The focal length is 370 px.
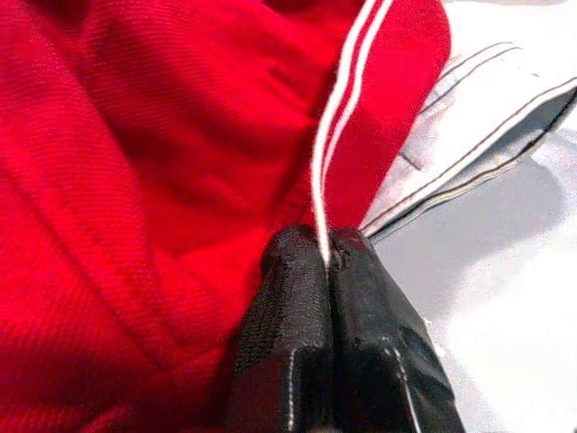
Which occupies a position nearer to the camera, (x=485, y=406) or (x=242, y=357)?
(x=242, y=357)

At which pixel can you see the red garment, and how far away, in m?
(180, 161), 0.096 m

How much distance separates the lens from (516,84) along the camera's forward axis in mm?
131

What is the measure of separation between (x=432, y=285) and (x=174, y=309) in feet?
0.308

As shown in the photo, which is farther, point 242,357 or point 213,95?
point 213,95

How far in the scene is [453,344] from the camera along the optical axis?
0.116 meters

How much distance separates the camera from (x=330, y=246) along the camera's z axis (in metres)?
0.081

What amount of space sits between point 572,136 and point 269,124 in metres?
0.152

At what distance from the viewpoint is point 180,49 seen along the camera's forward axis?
86mm

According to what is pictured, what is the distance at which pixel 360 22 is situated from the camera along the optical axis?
11.4 cm

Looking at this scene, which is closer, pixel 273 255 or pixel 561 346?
pixel 273 255

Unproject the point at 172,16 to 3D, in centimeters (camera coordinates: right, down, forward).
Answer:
(-2.8, -4.8, 8.5)

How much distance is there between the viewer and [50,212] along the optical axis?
2.57 inches

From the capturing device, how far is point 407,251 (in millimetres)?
138

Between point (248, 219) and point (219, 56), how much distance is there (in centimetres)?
4.5

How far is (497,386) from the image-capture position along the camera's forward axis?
10.6cm

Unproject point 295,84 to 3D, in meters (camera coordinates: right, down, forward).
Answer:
(0.002, -0.041, 0.109)

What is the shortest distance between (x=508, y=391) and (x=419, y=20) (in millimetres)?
124
